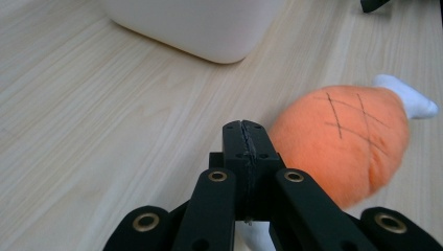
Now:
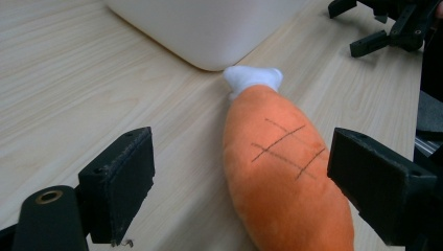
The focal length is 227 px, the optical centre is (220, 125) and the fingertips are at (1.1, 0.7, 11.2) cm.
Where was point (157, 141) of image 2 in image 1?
[199, 144]
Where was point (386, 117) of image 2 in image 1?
[413, 69]
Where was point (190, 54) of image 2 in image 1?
[207, 52]
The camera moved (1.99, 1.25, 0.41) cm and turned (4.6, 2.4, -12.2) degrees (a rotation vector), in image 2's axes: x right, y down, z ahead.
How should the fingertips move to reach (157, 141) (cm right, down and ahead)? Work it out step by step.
Match in image 1: (199, 144)
Lens distortion: small
Corrected for the turn = (199, 144) rotated by (-4.6, -2.4, 12.2) degrees = (184, 157)
Shift in x = 184 − 157 = 27 px
Pixels from centre = 184 − 220 = -36 px
Depth = (focal length × move right − pixels from centre × move ahead) ÷ shift = (227 × 1.99 − (-36) × 0.41) ÷ 27 = (451.73 − (-14.76)) ÷ 27 = 466.49 ÷ 27 = 17.3 cm
Right of the camera = (x − centre x) × depth ÷ focal length = (157 − 220) × 17.3 ÷ 227 = -4.8 cm
Down from the camera = (y − centre y) × depth ÷ focal length = (141 − 125) × 17.3 ÷ 227 = 1.2 cm
Offset = (right, down, depth) − fingertips = (-4.8, 1.2, 17.3) − (1.1, 0.7, 11.2) = (-5.9, 0.5, 6.1) cm
Between the fingers? no
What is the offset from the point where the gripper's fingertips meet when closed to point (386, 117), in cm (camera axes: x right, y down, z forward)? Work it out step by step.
Match in image 1: (413, 69)
Lens distortion: small
Corrected for the turn = (413, 69) rotated by (-4.6, -2.4, 12.2) degrees = (401, 128)
Shift in x = 401 − 386 = 15 px
Pixels from centre = 401 − 220 = 181 px
Depth = (focal length × move right − pixels from centre × move ahead) ÷ shift = (227 × 1.99 − 181 × 0.41) ÷ 15 = (451.73 − 74.21) ÷ 15 = 377.52 ÷ 15 = 25.2 cm
Right of the camera ≈ 18.6 cm
Down from the camera ≈ -0.8 cm
Offset = (right, down, depth) − fingertips = (18.6, -0.8, 25.2) − (1.1, 0.7, 11.2) = (17.5, -1.5, 14.0) cm
Between the fingers? no
